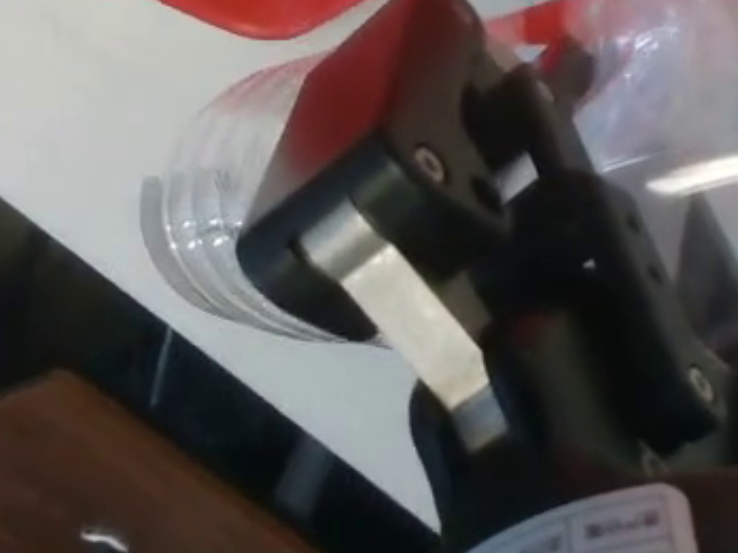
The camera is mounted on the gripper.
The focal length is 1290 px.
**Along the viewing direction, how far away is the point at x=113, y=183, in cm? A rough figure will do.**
60cm

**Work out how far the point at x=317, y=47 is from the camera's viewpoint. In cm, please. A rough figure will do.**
48cm

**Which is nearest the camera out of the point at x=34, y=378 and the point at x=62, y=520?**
The point at x=34, y=378

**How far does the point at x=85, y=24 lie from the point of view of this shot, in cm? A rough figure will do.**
52cm

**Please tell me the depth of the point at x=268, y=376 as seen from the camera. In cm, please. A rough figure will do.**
68cm

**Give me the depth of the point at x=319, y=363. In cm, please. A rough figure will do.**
66cm

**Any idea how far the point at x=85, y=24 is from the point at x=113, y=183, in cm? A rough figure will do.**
10cm

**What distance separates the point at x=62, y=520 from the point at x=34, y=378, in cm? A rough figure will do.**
22cm

